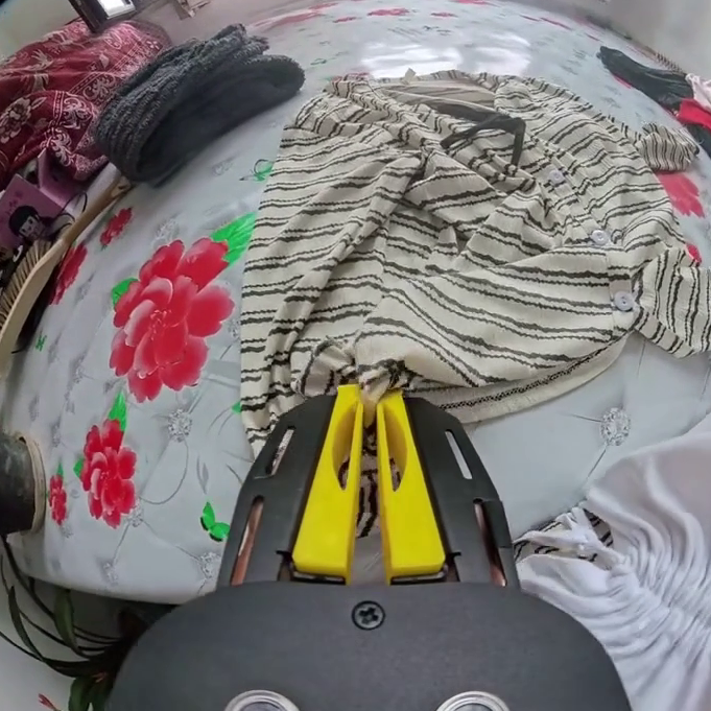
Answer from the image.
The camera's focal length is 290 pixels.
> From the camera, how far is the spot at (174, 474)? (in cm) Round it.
It's about 27 cm away.
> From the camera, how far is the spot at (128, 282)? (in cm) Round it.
It's about 37 cm away.
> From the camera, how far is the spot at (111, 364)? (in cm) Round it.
It's about 33 cm away.
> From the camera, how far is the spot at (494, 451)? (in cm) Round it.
It's about 22 cm away.
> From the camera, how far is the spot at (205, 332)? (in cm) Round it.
It's about 31 cm away.
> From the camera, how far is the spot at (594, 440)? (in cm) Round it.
It's about 20 cm away.
